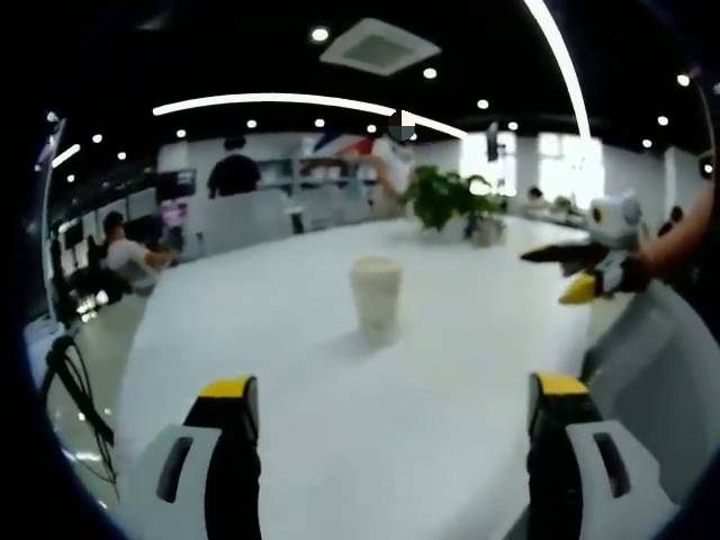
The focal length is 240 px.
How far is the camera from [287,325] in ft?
1.264

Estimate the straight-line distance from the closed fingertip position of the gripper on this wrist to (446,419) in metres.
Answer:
0.144

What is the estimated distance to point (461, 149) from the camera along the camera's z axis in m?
5.281

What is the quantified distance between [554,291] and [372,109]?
15.004 feet

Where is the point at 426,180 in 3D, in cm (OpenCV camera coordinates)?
(15.7, -34.7, 81.2)

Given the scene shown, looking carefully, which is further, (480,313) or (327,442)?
(480,313)

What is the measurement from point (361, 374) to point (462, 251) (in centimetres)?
62.9

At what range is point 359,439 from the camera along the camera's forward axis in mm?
191

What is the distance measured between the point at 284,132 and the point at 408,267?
17.766ft

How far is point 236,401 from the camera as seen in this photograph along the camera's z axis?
0.076 meters

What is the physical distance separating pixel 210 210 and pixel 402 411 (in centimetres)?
113.3

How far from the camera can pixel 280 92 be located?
269.8 centimetres

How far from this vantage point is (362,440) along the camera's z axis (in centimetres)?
18.9

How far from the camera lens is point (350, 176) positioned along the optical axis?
5.385 m

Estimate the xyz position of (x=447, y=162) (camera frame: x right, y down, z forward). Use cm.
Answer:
(167.5, -299.4, 565.8)

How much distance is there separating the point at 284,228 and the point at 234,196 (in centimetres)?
31.5

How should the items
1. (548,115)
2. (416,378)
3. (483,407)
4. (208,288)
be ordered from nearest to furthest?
(483,407), (416,378), (208,288), (548,115)

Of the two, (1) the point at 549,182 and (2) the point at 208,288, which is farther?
(1) the point at 549,182

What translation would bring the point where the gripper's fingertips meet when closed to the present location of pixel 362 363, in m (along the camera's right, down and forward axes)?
(-0.024, 0.064, 0.173)

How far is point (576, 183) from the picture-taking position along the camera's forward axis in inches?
140.66

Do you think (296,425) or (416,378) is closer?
(296,425)

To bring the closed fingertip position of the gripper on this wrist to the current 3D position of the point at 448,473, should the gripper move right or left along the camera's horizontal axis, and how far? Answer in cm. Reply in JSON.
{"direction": "right", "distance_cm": 5.8}

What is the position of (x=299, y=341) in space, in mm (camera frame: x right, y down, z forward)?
(-128, 100, 343)

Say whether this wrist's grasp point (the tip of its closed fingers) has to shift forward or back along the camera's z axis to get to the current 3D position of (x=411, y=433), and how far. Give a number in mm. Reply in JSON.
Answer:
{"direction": "forward", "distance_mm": 71}

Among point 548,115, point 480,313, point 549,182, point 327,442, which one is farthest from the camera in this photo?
point 549,182

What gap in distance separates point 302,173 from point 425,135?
3574 millimetres

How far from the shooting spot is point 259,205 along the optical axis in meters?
1.032
